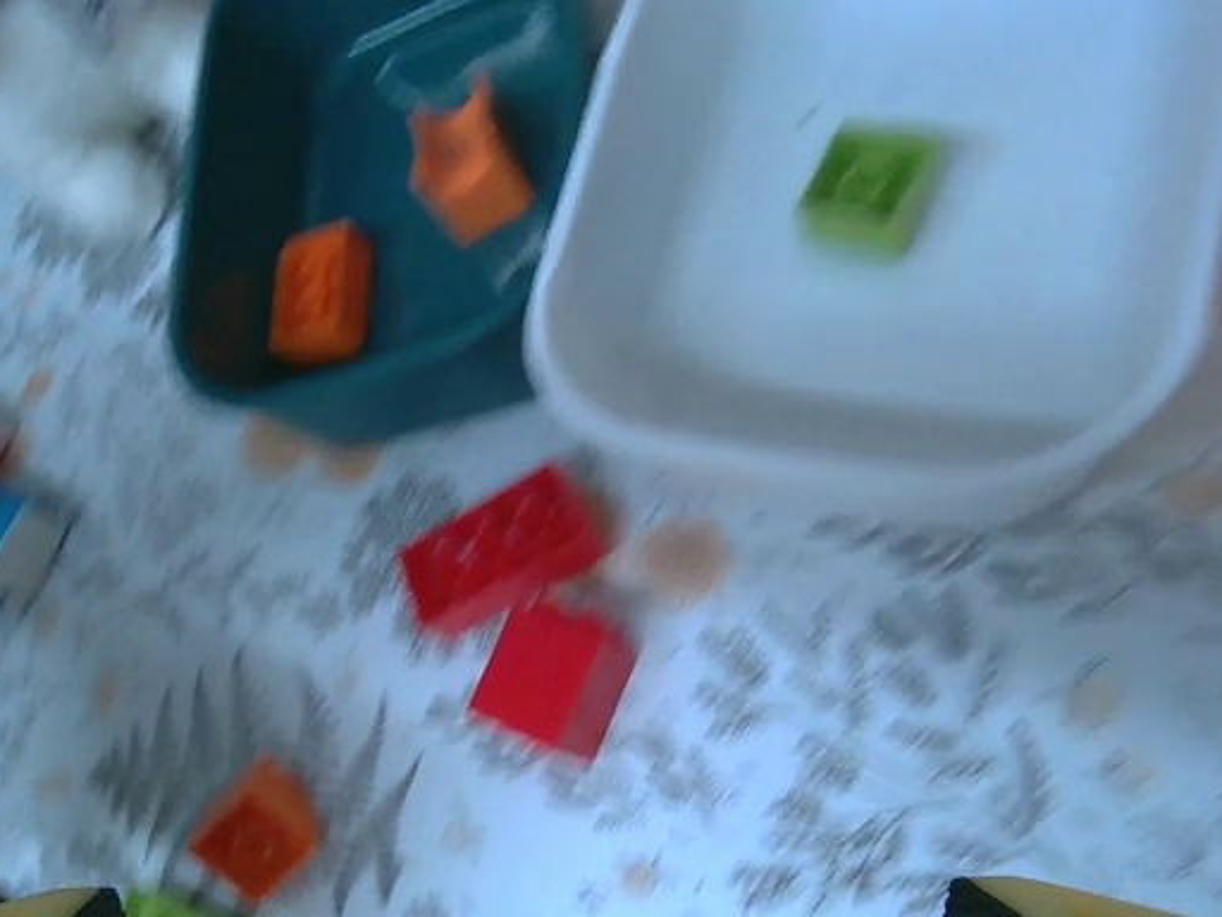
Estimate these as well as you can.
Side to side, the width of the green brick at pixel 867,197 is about 0.034 m.
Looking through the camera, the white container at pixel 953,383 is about 0.276 m away.
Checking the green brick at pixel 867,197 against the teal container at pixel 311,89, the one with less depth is the green brick.
